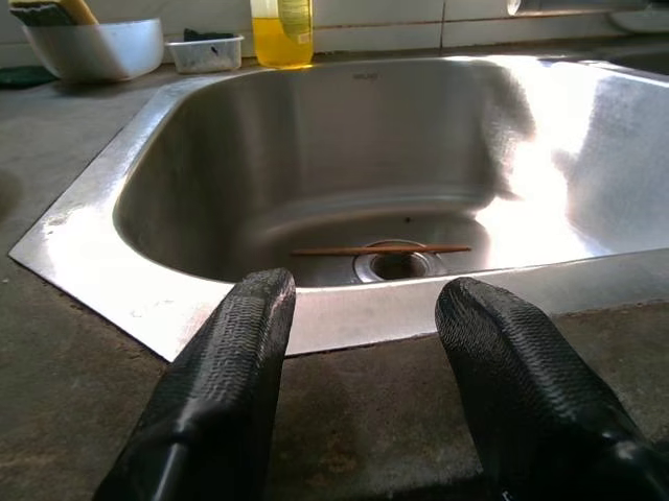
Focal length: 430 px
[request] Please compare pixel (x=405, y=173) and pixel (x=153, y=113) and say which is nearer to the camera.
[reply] pixel (x=153, y=113)
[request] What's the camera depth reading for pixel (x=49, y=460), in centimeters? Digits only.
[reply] 8.4
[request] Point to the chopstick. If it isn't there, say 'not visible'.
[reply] (x=378, y=248)
